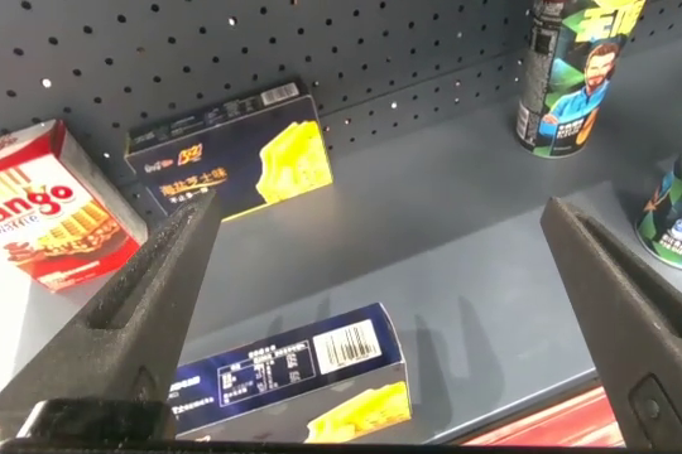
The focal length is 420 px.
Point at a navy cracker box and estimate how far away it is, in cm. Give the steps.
Position in the image: (238, 149)
Endpoints: (146, 185), (320, 130)
Size in pixels = √((320 - 146)² + (185 - 130)²) = 182 px
True size ≈ 15.8 cm
Depth = focal length · true size / size in pixels = 420 · 15.8 / 182 = 36.5 cm
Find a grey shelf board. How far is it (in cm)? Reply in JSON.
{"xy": [417, 238], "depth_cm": 36.8}
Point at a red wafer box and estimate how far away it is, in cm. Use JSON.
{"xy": [33, 197], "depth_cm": 30.9}
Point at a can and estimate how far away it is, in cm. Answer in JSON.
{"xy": [582, 27], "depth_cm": 31.1}
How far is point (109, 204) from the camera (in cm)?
34.8
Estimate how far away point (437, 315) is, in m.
0.320
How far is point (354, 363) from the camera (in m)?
0.194
